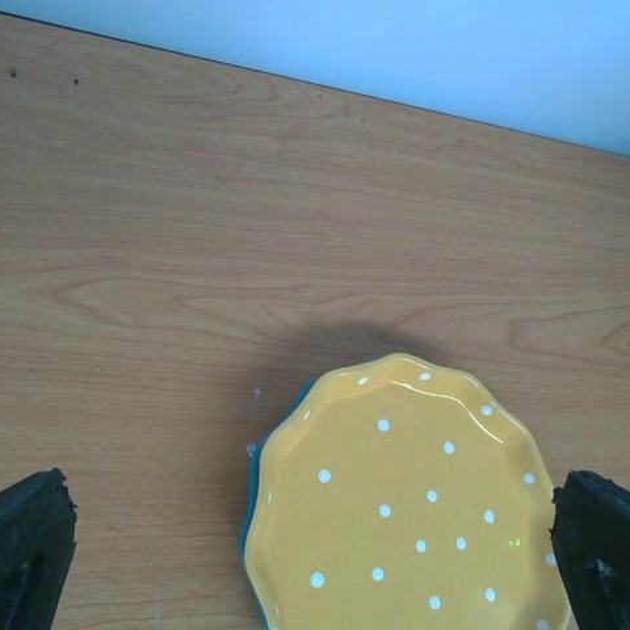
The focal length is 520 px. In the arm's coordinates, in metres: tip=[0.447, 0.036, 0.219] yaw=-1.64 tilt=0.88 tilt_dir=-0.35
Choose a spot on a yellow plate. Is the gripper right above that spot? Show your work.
Yellow plate: at (404, 512)
Spot straight below the gripper: (193, 523)
Error right in the picture ≈ 0.113 m
Error up in the picture ≈ 0.005 m
Picture right, in the arm's axes = (cos(yaw), sin(yaw)) = (cos(-1.64), sin(-1.64)) = (-0.069, -0.998)
Picture up, in the arm's axes = (-sin(yaw), cos(yaw)) = (0.998, -0.069)
Move = error right × picture right + error up × picture up = 0.113 × (-0.069, -0.998) + 0.005 × (0.998, -0.069) = (-0.003, -0.113) m
Goal = tip + move = (0.447, 0.036) + (-0.003, -0.113) = (0.444, -0.077) m
Distance to move = √((-0.003)² + (-0.113)²) = 0.113 m
Lined up (within 0.02 m)? 0.113 ≥ 0.02, so no
